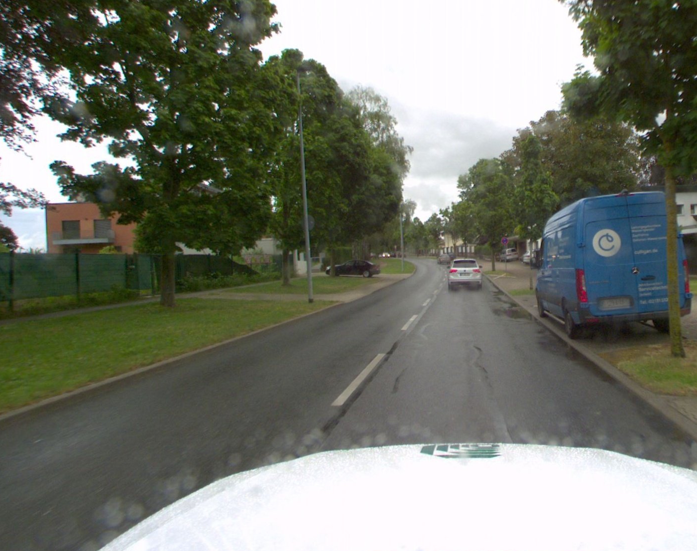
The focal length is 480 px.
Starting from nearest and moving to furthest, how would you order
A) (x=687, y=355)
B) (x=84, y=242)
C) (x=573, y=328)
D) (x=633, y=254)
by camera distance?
(x=687, y=355) < (x=633, y=254) < (x=573, y=328) < (x=84, y=242)

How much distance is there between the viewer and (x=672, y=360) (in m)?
5.66

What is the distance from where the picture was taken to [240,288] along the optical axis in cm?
2853

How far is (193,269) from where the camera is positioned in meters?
26.9

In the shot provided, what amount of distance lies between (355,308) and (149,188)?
8384 mm

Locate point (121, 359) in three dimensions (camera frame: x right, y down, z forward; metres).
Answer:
(-3.41, 1.28, 8.63)

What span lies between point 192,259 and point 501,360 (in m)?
22.1

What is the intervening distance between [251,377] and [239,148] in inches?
362

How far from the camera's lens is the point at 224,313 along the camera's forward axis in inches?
618

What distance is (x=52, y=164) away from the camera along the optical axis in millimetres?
16104

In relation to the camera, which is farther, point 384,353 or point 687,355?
point 384,353

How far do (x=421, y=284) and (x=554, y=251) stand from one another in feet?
69.9

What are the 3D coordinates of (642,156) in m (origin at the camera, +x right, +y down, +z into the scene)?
(4.26, -1.71, 6.23)

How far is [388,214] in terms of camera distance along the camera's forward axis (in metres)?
35.2

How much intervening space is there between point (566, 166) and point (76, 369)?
2936 cm

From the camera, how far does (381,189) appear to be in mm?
33038

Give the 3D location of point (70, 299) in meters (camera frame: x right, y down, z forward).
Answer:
(-10.18, 0.87, 21.34)

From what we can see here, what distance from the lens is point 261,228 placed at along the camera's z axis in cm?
1761

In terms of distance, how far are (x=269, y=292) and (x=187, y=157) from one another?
1039cm

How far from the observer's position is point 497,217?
149ft

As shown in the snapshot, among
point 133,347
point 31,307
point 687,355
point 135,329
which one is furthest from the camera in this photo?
point 31,307

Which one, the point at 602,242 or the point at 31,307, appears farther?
the point at 31,307
